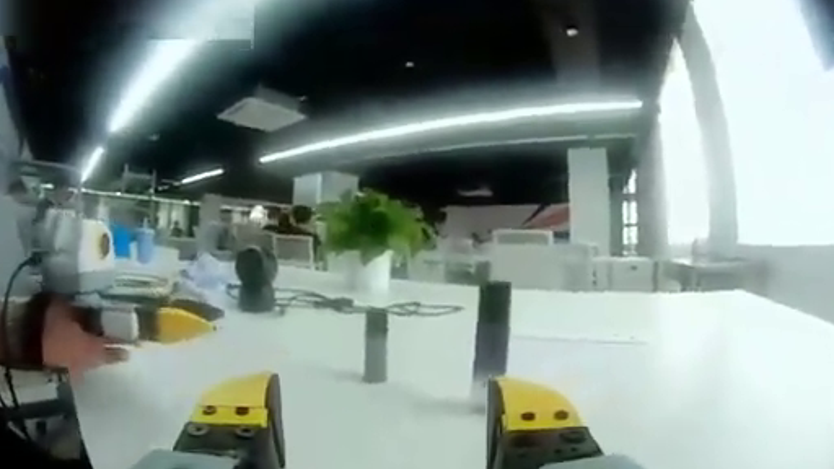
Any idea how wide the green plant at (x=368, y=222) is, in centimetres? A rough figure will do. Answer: 19 cm
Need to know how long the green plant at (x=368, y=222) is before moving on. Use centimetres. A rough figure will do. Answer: 30 cm
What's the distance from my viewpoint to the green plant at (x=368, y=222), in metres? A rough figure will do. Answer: 1.00 m
